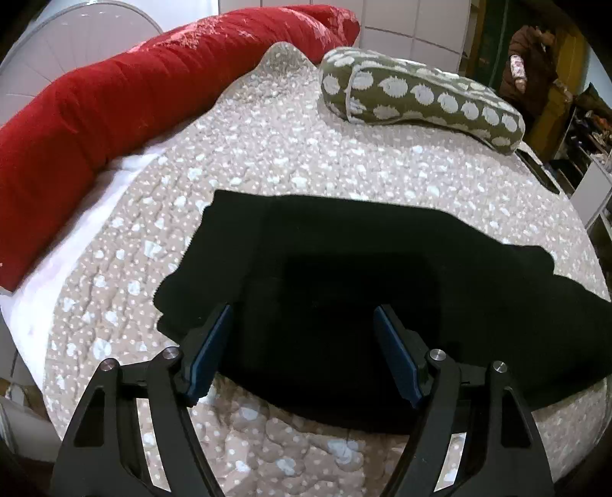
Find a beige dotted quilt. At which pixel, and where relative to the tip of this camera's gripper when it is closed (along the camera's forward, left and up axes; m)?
[267,161], offset (0.113, 0.038, 0.132)

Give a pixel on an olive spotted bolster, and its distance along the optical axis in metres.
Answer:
[421,96], 0.263 metres

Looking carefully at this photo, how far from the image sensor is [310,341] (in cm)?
11.7

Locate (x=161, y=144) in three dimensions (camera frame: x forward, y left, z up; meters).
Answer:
(0.290, 0.218, 0.163)

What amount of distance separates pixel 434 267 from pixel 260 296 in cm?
10.7

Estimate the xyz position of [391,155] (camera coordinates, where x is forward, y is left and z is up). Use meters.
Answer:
(0.262, -0.111, 0.118)

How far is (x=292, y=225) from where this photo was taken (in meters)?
0.153

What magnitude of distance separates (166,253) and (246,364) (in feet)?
0.387

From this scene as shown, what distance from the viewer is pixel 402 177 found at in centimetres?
23.4

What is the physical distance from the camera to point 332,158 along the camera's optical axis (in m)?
0.250

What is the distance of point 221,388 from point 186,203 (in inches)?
6.47

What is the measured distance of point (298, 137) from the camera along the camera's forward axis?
28.4cm

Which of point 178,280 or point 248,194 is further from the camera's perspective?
point 248,194

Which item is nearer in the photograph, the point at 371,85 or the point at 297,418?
the point at 297,418

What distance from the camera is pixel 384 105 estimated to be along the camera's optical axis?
280mm

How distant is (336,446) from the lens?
94 mm

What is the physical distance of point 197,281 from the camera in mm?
133

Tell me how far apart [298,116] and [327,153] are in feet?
0.423

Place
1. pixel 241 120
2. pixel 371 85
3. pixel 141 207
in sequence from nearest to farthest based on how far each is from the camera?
pixel 141 207
pixel 371 85
pixel 241 120

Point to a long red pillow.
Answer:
[114, 108]
